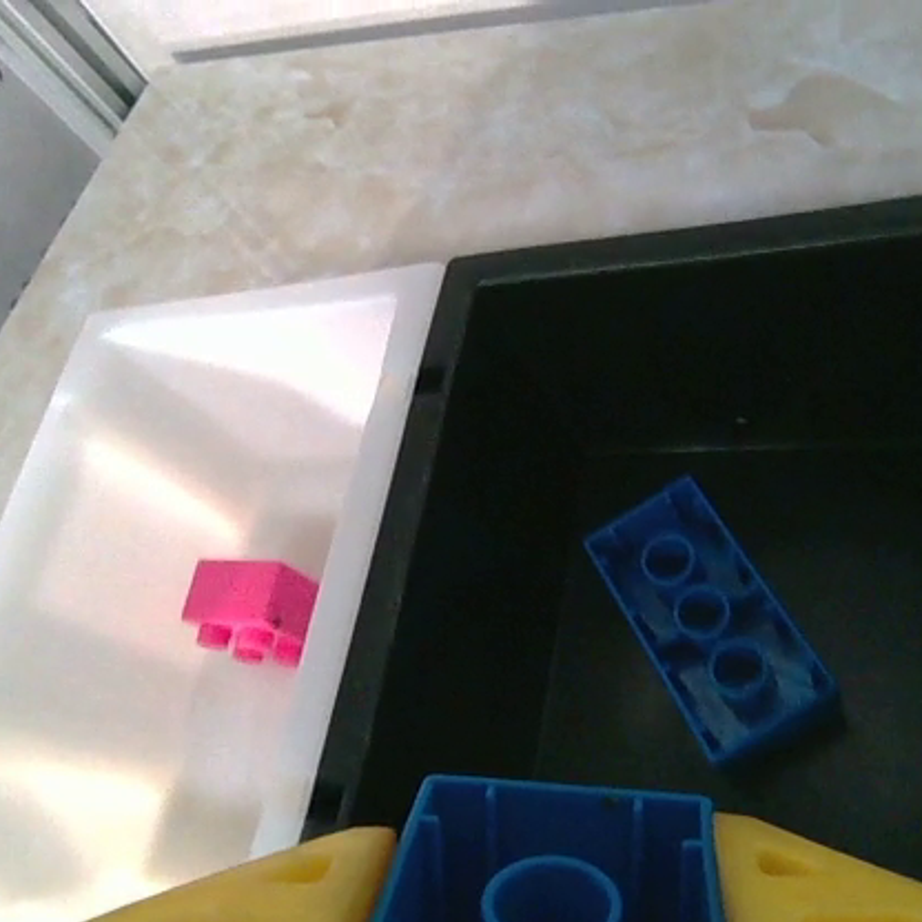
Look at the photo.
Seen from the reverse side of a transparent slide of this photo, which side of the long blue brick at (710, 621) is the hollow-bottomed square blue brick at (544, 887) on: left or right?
right
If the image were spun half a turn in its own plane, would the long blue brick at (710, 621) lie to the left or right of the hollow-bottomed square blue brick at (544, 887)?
left
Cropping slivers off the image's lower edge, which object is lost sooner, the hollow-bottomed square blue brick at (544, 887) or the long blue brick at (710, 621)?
the hollow-bottomed square blue brick
